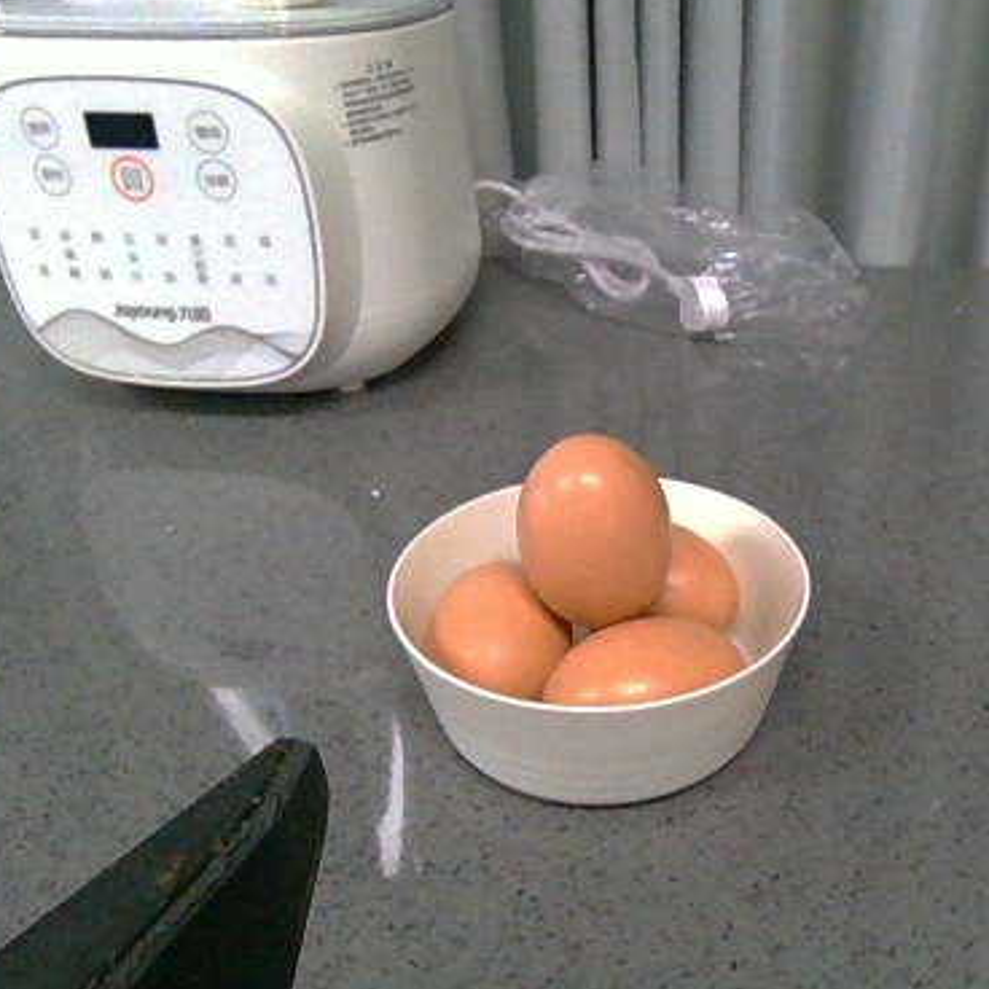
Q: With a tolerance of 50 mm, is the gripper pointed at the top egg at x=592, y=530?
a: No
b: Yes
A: a
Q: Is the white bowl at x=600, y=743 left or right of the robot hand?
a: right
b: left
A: b
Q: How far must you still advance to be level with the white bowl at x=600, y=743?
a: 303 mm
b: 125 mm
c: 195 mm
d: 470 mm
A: b
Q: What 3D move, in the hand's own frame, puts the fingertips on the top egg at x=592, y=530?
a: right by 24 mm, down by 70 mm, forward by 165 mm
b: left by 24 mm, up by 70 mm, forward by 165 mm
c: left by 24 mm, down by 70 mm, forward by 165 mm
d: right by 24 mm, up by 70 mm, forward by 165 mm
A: c
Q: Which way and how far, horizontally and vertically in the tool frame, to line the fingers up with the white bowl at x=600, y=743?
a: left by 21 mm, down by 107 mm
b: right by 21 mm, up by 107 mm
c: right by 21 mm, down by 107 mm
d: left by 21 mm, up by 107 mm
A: a
